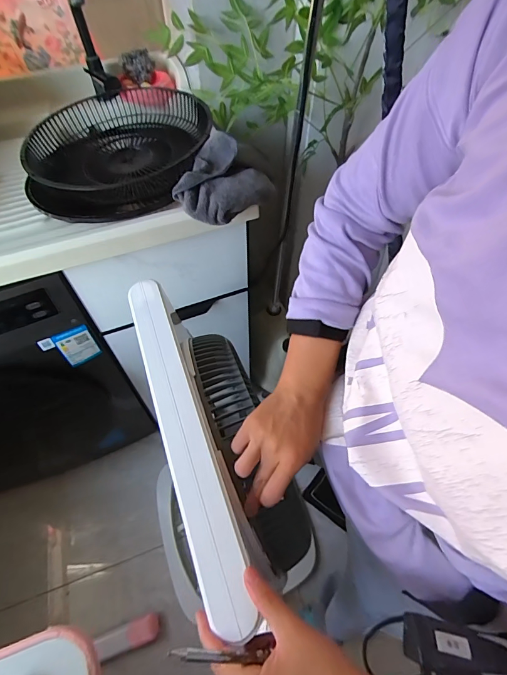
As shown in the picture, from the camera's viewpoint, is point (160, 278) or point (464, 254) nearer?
point (464, 254)

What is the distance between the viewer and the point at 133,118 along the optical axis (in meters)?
0.747

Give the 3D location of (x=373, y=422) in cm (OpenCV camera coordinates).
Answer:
(10.0, 6.9, 31.1)

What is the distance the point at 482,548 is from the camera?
8.73 inches

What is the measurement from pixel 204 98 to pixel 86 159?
0.263 meters

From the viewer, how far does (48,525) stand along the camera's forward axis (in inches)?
46.21

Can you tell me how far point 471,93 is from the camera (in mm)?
200

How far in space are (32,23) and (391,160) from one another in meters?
1.145

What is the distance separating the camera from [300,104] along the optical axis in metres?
0.574

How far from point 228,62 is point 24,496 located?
133.5 cm

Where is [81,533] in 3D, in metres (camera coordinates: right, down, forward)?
(-0.527, 0.596, 1.176)

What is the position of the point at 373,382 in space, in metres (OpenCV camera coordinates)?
(0.102, 0.037, 0.317)

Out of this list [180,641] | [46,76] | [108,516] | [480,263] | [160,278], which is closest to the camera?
[480,263]

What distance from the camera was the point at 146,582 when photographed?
1113 mm

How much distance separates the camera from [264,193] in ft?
1.941

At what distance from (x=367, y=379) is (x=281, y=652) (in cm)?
21.1

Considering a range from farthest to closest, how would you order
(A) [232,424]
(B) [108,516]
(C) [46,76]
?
(B) [108,516]
(C) [46,76]
(A) [232,424]

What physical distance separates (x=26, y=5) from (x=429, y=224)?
1.233 m

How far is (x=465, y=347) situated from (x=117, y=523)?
1268 mm

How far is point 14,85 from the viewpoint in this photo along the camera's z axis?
873 millimetres

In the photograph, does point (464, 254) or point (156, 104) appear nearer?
point (464, 254)

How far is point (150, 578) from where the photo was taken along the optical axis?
112.0 cm

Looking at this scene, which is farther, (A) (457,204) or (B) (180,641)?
(B) (180,641)
